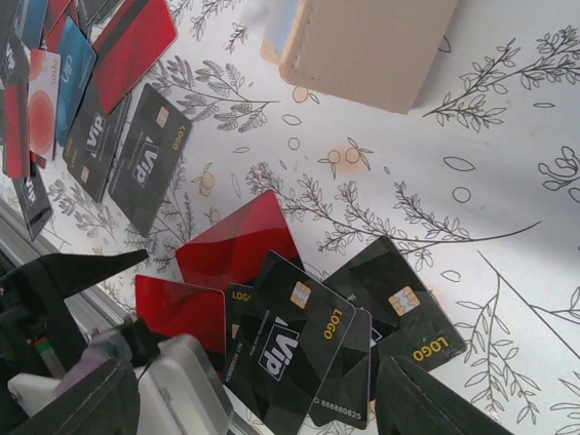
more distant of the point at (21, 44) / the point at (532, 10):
the point at (21, 44)
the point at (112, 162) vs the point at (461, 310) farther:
the point at (112, 162)
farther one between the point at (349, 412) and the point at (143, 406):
the point at (349, 412)
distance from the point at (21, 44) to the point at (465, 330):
42 cm
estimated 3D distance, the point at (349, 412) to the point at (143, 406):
9 cm
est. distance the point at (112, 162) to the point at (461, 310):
24 cm
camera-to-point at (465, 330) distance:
17 cm
